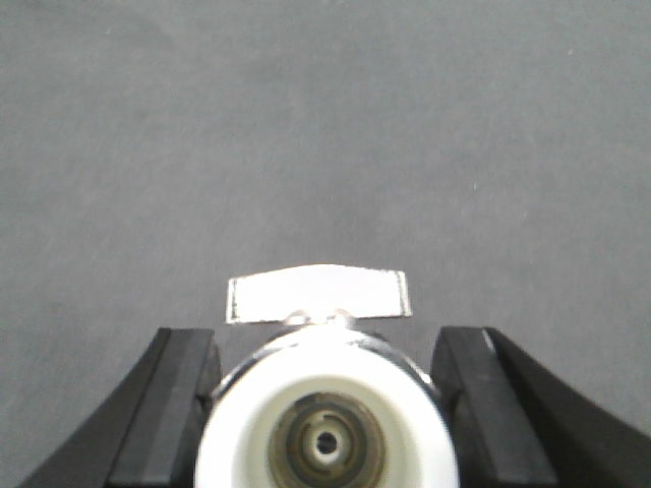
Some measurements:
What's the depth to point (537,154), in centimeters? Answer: Estimated at 49.3 cm.
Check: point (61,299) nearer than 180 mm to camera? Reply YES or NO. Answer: NO
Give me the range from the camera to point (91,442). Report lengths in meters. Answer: 0.076 m.
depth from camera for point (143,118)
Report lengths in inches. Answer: Depth: 20.6 in.
